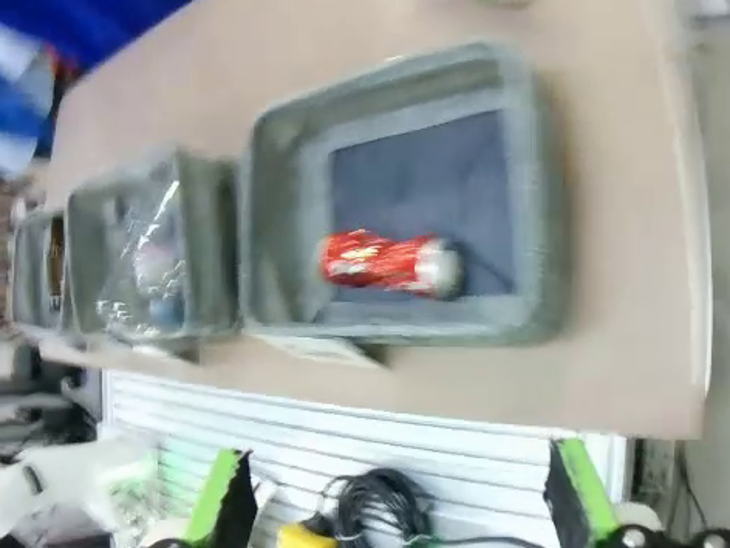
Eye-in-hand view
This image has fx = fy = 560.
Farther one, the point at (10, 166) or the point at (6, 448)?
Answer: The point at (6, 448).
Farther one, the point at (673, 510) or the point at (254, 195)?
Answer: The point at (673, 510).
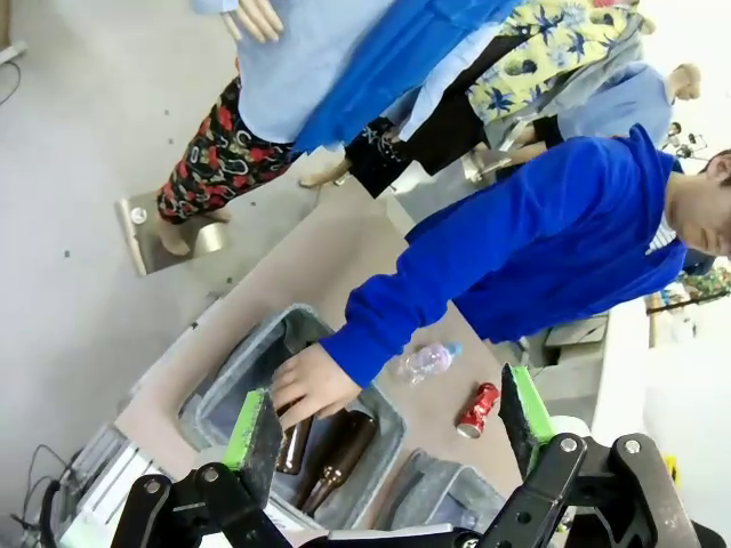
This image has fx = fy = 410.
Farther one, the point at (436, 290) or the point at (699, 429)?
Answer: The point at (699, 429).
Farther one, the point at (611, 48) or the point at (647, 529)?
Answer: The point at (611, 48).
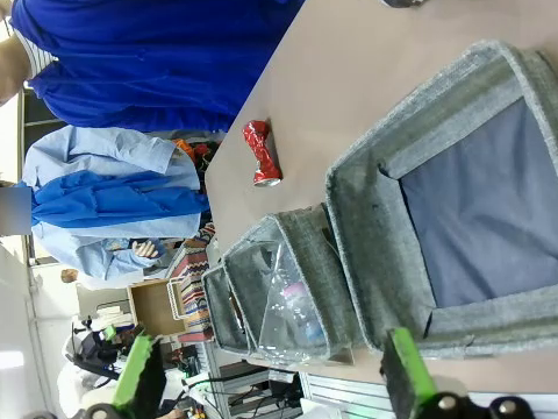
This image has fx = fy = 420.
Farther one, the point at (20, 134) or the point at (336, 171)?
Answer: The point at (20, 134).
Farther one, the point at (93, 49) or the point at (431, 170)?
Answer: The point at (93, 49).
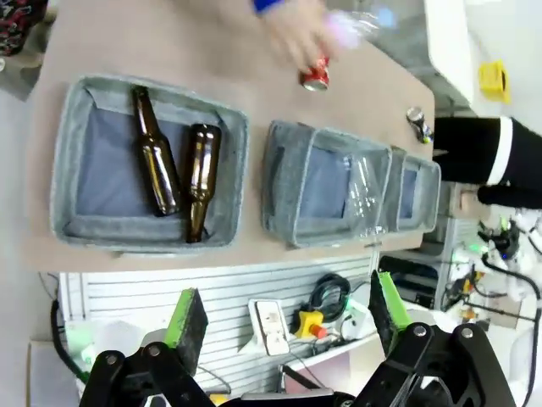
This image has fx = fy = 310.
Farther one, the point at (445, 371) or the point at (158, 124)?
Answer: The point at (158, 124).
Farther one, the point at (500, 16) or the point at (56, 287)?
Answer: The point at (500, 16).
